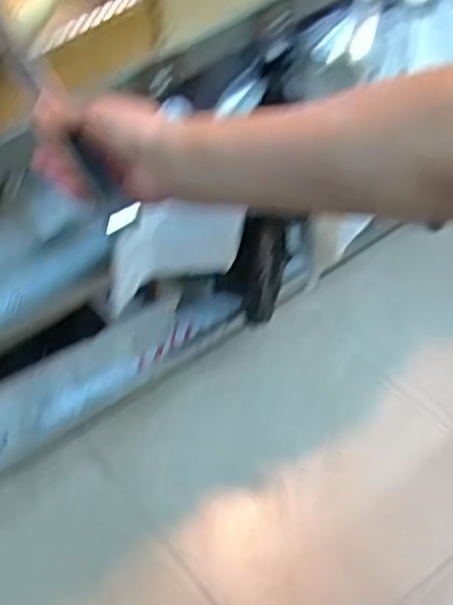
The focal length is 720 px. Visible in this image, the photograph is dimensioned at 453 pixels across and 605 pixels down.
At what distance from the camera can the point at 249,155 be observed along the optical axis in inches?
18.79

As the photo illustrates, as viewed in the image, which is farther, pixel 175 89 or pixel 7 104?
pixel 175 89

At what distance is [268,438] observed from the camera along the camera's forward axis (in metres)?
1.566

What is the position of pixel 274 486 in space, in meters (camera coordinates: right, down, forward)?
(0.093, 0.357, 1.372)

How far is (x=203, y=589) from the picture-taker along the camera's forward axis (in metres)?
1.214

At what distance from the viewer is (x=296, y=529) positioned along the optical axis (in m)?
1.313

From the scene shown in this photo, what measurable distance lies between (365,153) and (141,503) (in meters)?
1.091

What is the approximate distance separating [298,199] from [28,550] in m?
1.002

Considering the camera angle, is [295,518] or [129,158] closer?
[129,158]

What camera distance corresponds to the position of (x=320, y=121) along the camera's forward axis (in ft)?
1.466

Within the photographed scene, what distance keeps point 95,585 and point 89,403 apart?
1.117 ft

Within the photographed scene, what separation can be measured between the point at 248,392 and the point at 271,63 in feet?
2.577

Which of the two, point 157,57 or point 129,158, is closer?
point 129,158

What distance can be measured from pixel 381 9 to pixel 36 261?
0.519m

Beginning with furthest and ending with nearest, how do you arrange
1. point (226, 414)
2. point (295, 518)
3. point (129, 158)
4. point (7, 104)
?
point (226, 414) → point (295, 518) → point (7, 104) → point (129, 158)

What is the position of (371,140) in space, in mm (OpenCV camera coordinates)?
(78, -86, 429)

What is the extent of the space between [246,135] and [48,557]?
1.013 metres

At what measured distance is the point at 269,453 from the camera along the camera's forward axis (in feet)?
5.109

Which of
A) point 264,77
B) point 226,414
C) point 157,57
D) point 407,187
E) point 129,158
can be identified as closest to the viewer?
point 407,187

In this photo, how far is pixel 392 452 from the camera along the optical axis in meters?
1.457

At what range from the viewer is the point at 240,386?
60.86 inches

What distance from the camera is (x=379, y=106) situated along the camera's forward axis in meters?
0.429

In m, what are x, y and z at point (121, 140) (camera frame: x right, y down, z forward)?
(-0.075, -0.110, 0.529)
